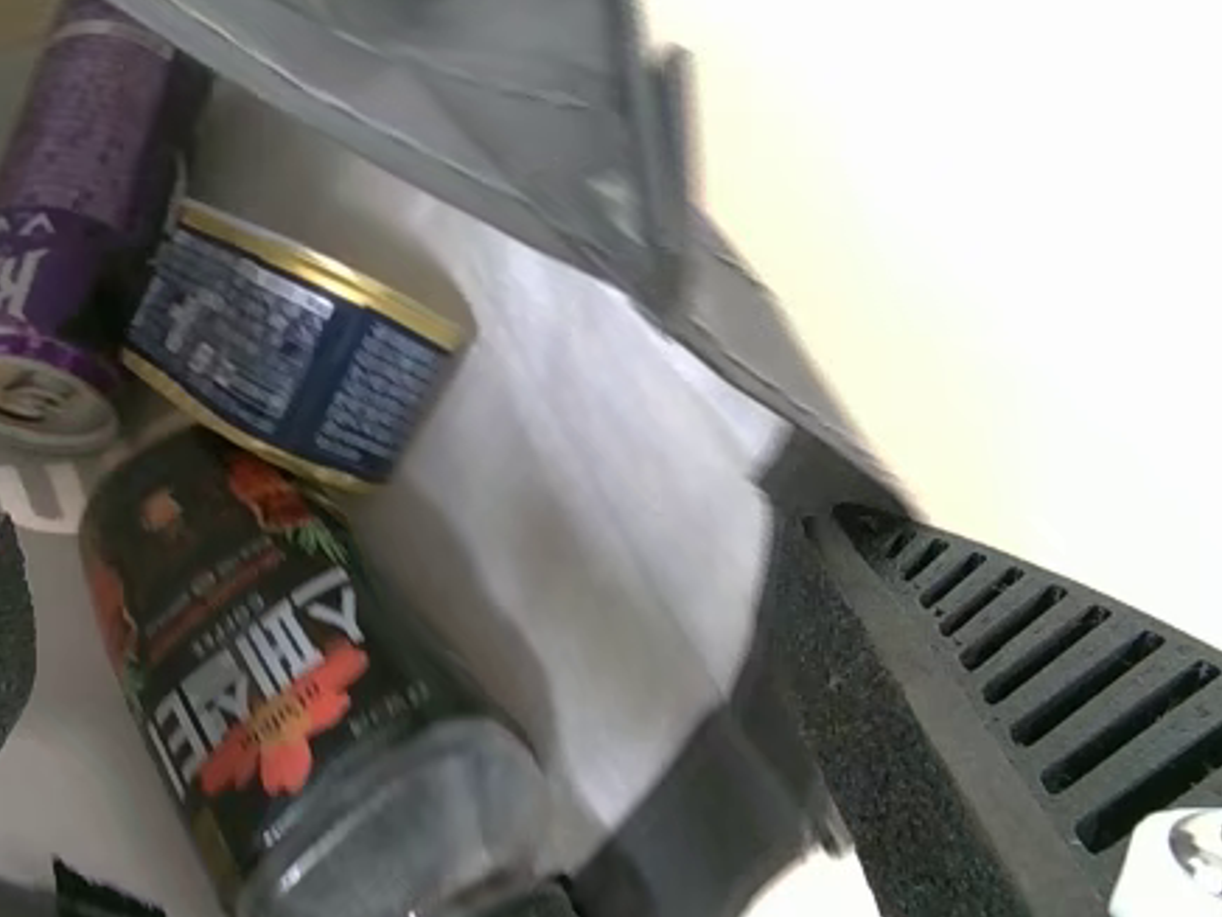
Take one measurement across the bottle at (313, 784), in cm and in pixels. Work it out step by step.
True size ~ 6.6 cm
Edge pixels: (209, 871), (457, 665)
Size in the image = sqrt((457 - 209)**2 + (871 - 665)**2) = 322 px
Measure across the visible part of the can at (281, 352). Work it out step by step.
True size ~ 4.8 cm
Edge pixels: (238, 440), (329, 257)
Size in the image = sqrt((329 - 238)**2 + (440 - 257)**2) = 204 px
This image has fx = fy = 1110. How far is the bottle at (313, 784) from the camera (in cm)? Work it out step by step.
Depth = focal length * true size / size in the image = 1110 * 6.6 / 322 = 22.8 cm
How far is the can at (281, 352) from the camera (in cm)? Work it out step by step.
Depth = focal length * true size / size in the image = 1110 * 4.8 / 204 = 26.1 cm
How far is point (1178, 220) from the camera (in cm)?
30.9
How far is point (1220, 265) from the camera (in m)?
0.305
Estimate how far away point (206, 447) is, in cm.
27.3
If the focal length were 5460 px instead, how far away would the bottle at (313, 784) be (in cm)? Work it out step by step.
Depth = focal length * true size / size in the image = 5460 * 6.6 / 322 = 111.9 cm
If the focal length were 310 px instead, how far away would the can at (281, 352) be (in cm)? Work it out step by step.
Depth = focal length * true size / size in the image = 310 * 4.8 / 204 = 7.3 cm
